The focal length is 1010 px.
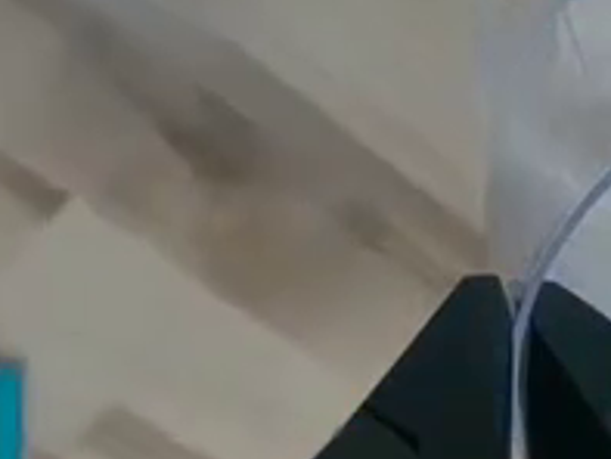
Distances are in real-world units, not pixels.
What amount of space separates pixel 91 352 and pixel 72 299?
18 mm

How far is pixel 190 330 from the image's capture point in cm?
29.7

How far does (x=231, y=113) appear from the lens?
265 millimetres

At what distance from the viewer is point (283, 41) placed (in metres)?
0.202

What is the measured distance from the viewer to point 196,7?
251mm

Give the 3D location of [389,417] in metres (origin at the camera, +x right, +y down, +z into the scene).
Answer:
(0.006, 0.013, 0.074)

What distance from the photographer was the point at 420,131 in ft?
0.691

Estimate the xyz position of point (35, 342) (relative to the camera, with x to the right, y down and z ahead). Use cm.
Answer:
(-7.4, 3.1, 29.7)

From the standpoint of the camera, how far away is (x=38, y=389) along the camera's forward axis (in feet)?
0.998

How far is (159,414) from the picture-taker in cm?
31.0

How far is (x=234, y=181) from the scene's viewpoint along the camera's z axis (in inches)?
10.79

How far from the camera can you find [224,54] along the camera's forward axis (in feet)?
0.843

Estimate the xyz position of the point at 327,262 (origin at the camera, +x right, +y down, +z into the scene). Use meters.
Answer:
(0.007, 0.009, 0.286)
